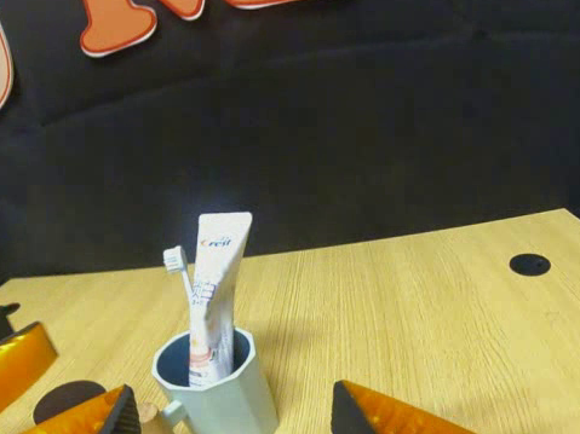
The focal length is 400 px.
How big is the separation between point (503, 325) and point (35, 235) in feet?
2.524

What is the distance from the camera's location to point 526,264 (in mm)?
419

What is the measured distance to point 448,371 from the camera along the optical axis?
298 mm

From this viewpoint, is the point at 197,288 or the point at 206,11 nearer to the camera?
the point at 197,288

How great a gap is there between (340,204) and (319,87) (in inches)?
7.40

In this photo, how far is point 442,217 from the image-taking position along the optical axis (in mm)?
543

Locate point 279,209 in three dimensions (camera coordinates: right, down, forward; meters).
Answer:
(-0.015, -0.012, 0.560)

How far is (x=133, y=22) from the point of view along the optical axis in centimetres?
42.1

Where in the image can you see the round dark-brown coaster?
(69, 399)

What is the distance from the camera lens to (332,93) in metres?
0.458

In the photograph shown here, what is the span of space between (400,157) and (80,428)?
483 mm

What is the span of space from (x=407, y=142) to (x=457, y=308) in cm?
24.1

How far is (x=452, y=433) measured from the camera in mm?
96

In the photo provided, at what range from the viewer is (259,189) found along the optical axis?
0.544 m

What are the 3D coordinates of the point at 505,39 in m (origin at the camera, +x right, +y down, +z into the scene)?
(0.279, -0.245, 0.380)

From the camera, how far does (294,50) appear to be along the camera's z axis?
431mm

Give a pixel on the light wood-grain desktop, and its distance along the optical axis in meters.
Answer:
(474, 347), 0.318 meters

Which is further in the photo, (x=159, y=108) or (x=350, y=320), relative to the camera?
(x=159, y=108)

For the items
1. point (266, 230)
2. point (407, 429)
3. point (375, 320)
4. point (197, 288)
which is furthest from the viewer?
point (266, 230)
